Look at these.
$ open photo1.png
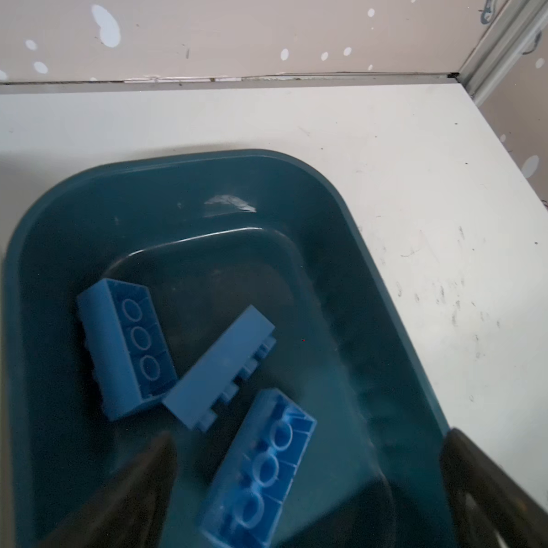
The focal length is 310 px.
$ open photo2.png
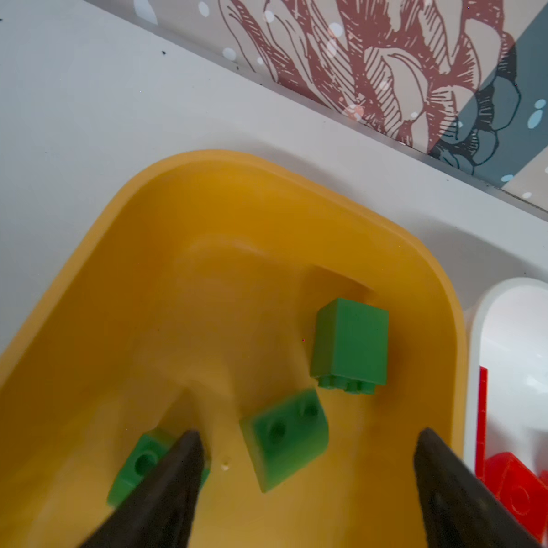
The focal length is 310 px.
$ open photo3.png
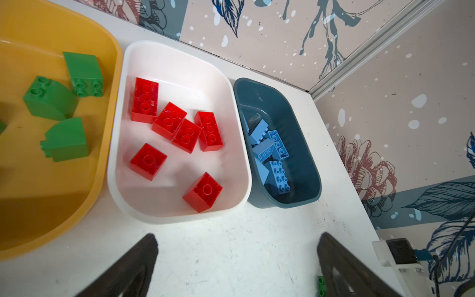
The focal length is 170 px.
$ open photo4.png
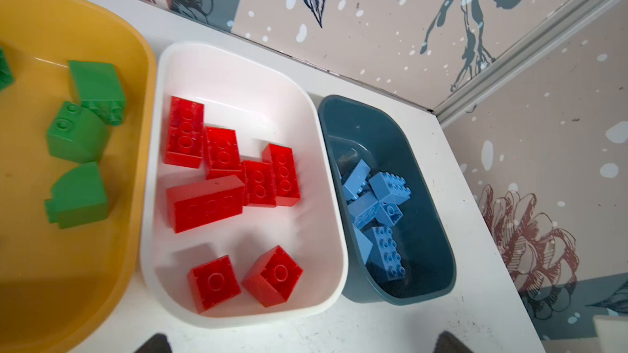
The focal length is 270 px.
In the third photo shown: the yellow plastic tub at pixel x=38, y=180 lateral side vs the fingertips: left
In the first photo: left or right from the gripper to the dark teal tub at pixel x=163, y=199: left
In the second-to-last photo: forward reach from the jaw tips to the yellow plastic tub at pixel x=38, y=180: 75 mm
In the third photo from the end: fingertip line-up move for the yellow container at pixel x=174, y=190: left by 59 mm, then up by 54 mm
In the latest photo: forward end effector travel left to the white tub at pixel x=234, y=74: 261 mm
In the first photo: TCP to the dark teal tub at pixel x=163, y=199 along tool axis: 117 mm
